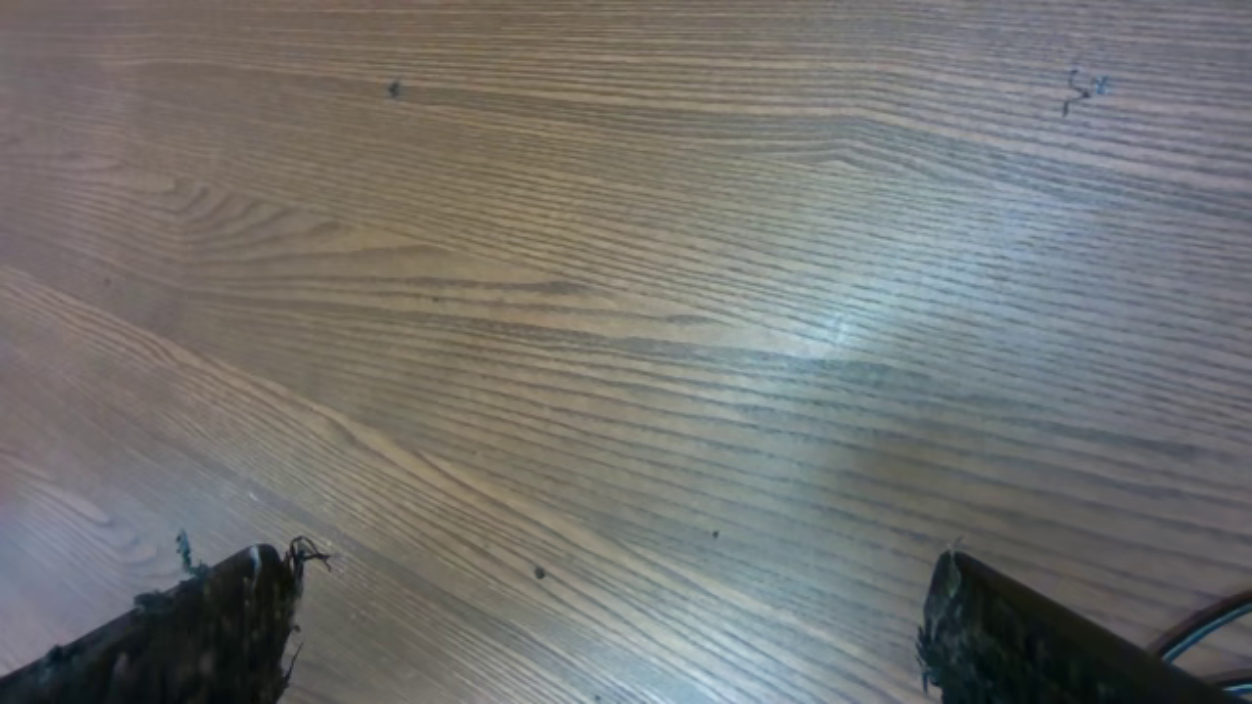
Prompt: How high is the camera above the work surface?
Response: roughly 29.2 cm

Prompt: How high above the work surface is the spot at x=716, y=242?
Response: roughly 0.0 cm

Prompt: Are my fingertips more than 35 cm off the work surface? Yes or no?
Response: no

